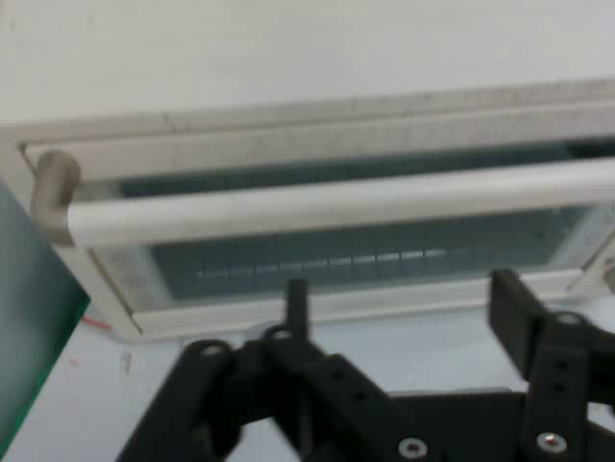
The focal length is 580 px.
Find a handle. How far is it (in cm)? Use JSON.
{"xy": [337, 203], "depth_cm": 29.1}
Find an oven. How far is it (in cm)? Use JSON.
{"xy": [288, 57], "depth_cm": 30.9}
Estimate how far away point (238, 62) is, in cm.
30.7
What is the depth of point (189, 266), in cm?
57.9
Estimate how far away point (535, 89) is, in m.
0.304
